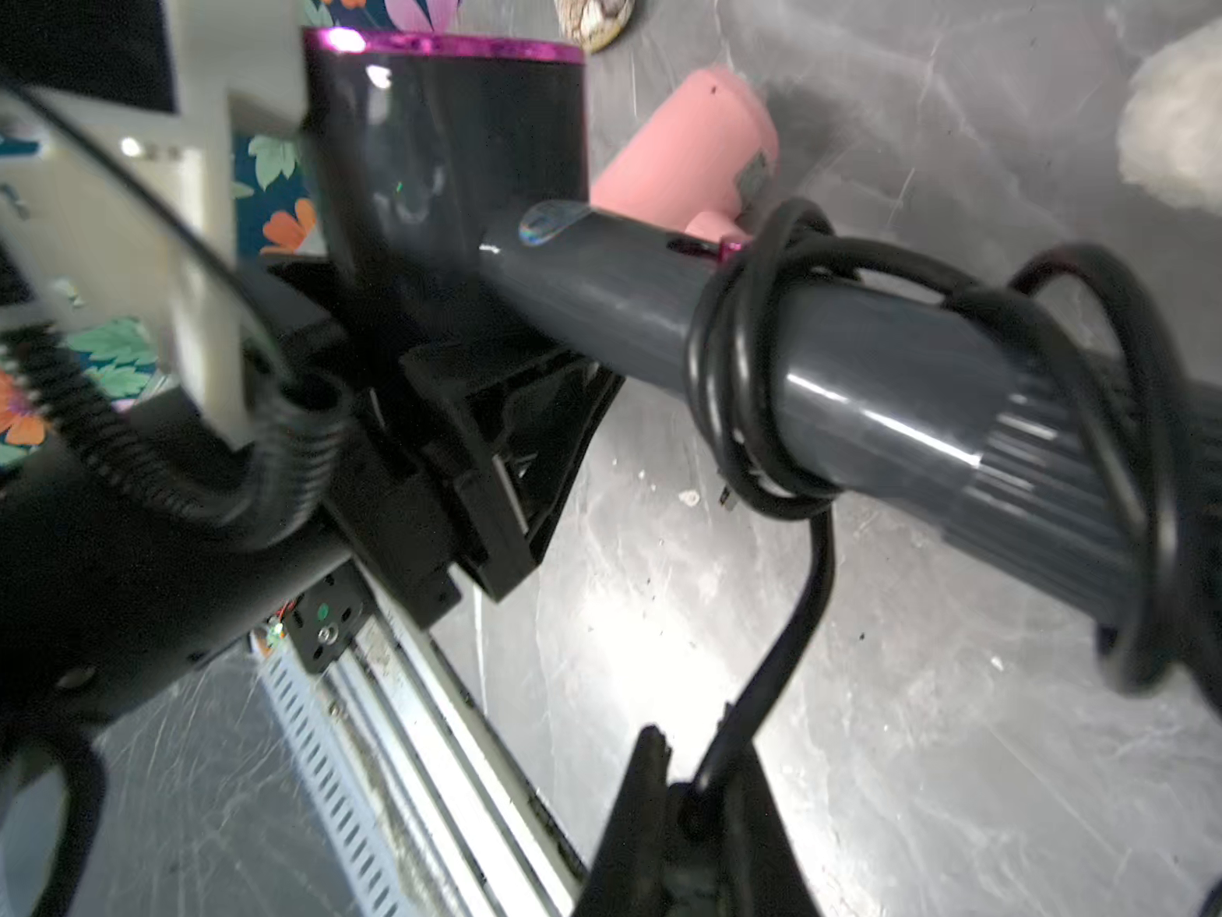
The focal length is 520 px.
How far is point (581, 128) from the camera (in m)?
0.145
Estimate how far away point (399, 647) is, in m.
0.385
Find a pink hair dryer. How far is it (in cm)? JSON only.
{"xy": [681, 180], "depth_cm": 29.2}
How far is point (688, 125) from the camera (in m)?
0.291
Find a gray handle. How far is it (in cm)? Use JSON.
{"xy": [864, 400], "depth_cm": 9.0}
